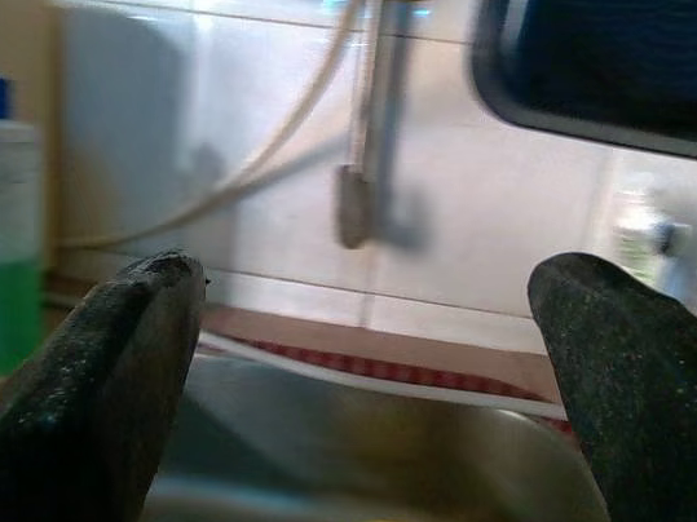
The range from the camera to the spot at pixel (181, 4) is 17.6 inches.
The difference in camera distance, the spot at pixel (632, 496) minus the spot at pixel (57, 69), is -15.2 inches.
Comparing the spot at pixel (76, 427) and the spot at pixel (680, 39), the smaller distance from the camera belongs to the spot at pixel (76, 427).
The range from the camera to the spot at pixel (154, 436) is 2.9 inches.
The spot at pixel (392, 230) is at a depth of 19.1 inches.
